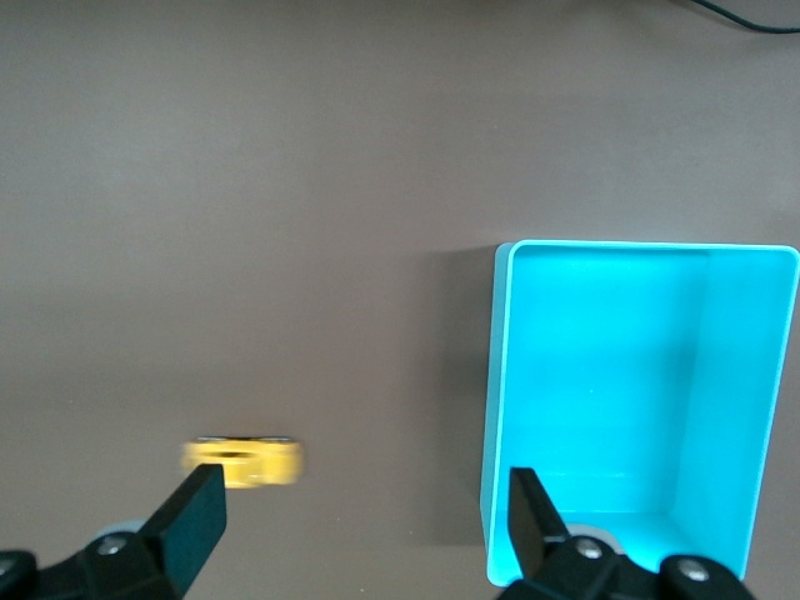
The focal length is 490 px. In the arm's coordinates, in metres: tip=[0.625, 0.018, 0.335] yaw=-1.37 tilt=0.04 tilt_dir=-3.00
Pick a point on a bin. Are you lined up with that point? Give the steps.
Bin: at (494, 413)
Going straight down, the gripper lands at: (390, 308)
Offset right in the image ≈ 0.098 m
Offset up in the image ≈ -0.090 m
Image right, in the arm's axes = (cos(yaw), sin(yaw)) = (cos(-1.37), sin(-1.37)) = (0.199, -0.980)
Image up, in the arm's axes = (-sin(yaw), cos(yaw)) = (0.980, 0.199)
Move = offset right · image right + offset up · image up = 0.098 · (0.199, -0.980) + (-0.090) · (0.980, 0.199) = (-0.069, -0.114) m
New position = tip + move = (0.625, 0.018) + (-0.069, -0.114) = (0.556, -0.096) m
Length of the move = √((-0.069)² + (-0.114)²) = 0.133 m
Lined up (within 0.02 m)? 0.133 ≥ 0.02, so no
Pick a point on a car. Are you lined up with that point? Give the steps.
Car: at (245, 460)
Going straight down, the gripper lands at: (390, 308)
Offset right in the image ≈ -0.158 m
Offset up in the image ≈ -0.166 m
Image right, in the arm's axes = (cos(yaw), sin(yaw)) = (cos(-1.37), sin(-1.37)) = (0.199, -0.980)
Image up, in the arm's axes = (-sin(yaw), cos(yaw)) = (0.980, 0.199)
Move = offset right · image right + offset up · image up = -0.158 · (0.199, -0.980) + (-0.166) · (0.980, 0.199) = (-0.194, 0.122) m
New position = tip + move = (0.625, 0.018) + (-0.194, 0.122) = (0.431, 0.140) m
Length of the move = √((-0.194)² + 0.122²) = 0.229 m
Lined up (within 0.02 m)? 0.229 ≥ 0.02, so no
